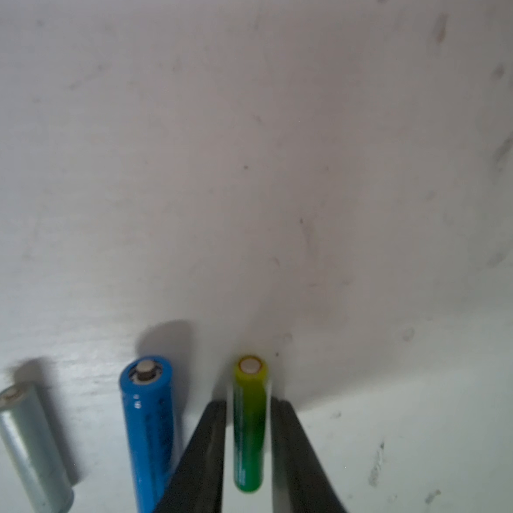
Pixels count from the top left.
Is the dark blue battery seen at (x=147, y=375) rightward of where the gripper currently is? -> no
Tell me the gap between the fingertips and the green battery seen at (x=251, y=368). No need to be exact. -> 2cm away.
